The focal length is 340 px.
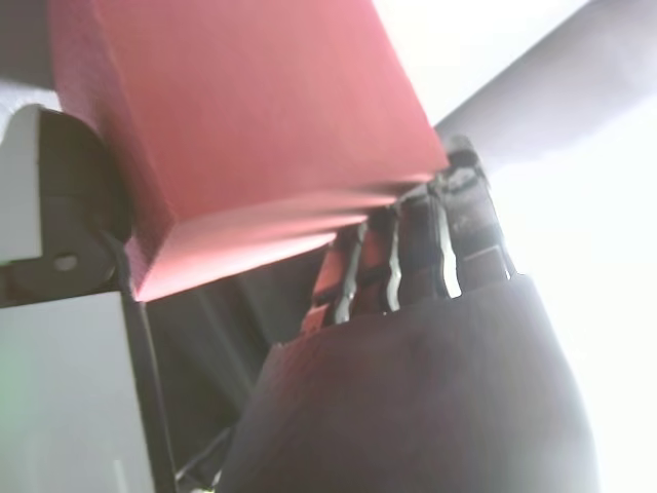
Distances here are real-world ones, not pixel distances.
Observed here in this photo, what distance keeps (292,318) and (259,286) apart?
10.9 cm

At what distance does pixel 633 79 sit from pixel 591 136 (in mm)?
59

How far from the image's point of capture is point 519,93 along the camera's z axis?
374 millimetres

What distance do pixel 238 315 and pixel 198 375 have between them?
14.8 cm

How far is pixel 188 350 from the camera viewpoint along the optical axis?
727mm

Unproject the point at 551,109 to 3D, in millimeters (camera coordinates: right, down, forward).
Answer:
(217, -166, 364)

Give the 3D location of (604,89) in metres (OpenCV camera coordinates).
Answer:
(0.251, -0.171, 0.330)

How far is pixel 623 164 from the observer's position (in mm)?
349

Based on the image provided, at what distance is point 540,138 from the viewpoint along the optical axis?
38.4 cm

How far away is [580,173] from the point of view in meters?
0.38

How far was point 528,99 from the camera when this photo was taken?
37.2cm

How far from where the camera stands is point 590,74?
1.084 feet

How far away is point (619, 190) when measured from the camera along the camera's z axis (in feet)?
1.18

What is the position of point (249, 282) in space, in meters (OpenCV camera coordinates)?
(-0.235, 0.048, 0.781)

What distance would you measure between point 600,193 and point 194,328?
2.459 ft

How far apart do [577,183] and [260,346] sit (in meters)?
0.67

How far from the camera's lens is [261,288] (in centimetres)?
78.7
